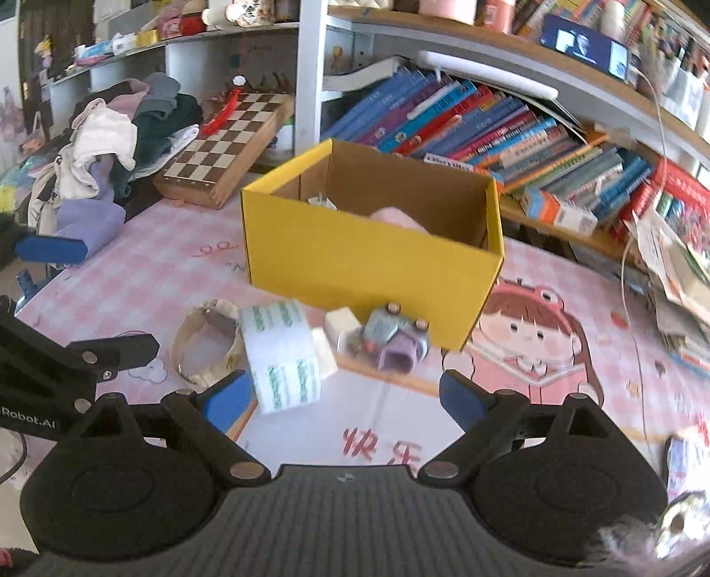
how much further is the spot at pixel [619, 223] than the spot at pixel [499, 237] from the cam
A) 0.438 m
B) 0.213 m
B
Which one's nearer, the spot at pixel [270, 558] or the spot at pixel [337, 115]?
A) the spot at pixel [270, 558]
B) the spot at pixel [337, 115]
A
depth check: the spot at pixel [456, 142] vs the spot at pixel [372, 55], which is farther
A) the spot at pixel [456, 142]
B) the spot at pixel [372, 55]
B
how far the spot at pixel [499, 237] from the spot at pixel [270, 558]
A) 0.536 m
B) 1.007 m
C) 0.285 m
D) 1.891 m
C
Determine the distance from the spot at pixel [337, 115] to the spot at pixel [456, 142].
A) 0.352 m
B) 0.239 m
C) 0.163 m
B
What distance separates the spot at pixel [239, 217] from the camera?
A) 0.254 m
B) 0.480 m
B
